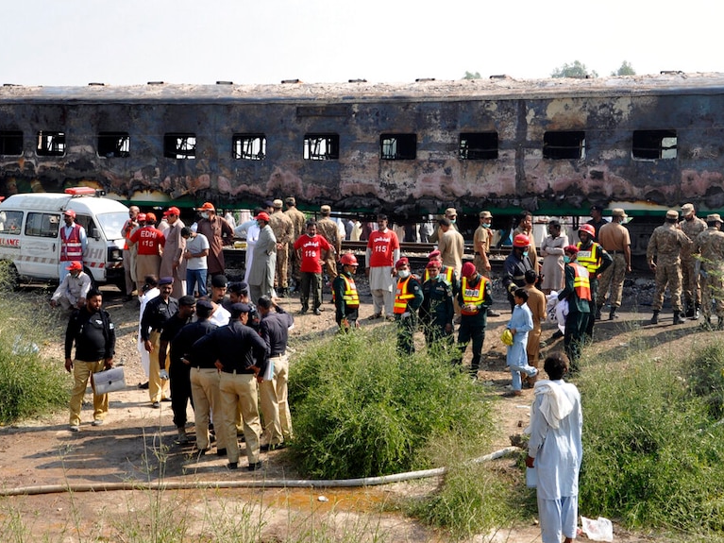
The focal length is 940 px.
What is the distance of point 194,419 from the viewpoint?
9.30 m

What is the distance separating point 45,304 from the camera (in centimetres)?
1502

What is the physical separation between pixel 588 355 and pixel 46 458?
223 inches

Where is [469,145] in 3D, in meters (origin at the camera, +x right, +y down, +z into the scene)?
(2.01, -2.35, 17.56)

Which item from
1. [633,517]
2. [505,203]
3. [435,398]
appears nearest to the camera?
[633,517]

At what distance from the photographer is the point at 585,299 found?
1114 centimetres

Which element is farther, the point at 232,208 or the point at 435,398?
the point at 232,208

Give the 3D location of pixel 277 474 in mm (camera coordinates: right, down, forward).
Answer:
(-763, 1823, 8419)

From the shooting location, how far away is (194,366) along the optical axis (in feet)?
28.5

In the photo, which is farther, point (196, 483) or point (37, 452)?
point (37, 452)

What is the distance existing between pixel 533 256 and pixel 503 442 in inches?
186

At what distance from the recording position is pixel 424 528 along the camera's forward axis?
716 cm

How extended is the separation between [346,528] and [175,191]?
1307 centimetres

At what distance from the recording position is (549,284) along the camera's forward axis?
1325cm

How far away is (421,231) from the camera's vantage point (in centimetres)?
2312

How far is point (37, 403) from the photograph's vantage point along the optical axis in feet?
34.2

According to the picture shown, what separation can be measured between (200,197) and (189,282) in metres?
5.00

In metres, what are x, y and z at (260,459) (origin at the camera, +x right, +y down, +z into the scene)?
(-0.94, 1.73, 8.65)

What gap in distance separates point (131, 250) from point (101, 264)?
72cm

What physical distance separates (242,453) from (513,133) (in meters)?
9.74

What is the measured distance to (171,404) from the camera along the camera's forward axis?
10.0 m

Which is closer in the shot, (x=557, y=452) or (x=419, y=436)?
(x=557, y=452)

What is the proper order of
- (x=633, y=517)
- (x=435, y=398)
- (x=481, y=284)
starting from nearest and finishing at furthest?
(x=633, y=517) → (x=435, y=398) → (x=481, y=284)
